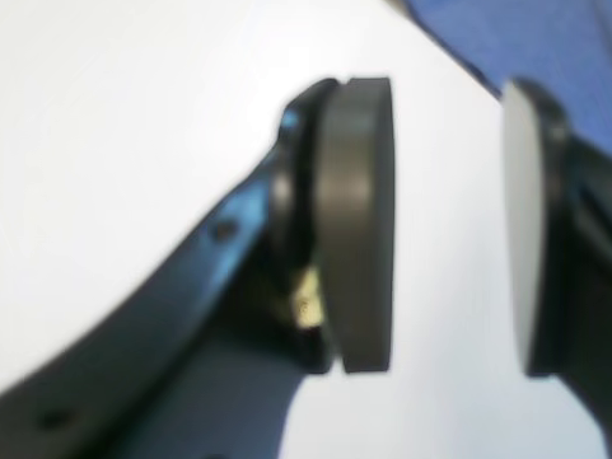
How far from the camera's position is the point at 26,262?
0.997ft

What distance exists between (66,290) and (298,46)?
0.210 m

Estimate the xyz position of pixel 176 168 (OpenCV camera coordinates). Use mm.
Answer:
(-60, -30, 352)

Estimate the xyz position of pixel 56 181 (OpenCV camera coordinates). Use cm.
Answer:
(-10.6, -2.2, 32.8)

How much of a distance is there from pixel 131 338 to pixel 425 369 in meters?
0.272

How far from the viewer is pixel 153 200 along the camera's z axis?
338 millimetres

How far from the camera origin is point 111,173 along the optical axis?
340mm

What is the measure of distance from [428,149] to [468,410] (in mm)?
163

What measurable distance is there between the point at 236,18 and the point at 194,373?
38.4 centimetres

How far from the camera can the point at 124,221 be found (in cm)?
32.7

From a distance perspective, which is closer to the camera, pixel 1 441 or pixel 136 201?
pixel 1 441

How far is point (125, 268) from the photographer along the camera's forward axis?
1.032ft

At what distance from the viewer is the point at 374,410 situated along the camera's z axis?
30.9 centimetres

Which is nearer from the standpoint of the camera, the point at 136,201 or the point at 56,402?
the point at 56,402

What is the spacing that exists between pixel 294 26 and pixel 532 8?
0.233 metres

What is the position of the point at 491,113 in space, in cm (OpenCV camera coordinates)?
(12.7, -7.9, 45.9)

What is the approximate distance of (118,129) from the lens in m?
0.355

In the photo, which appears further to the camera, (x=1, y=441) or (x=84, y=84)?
(x=84, y=84)

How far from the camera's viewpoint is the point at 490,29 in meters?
0.510

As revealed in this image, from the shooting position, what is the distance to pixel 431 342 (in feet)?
1.114

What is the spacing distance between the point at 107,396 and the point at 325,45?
399mm
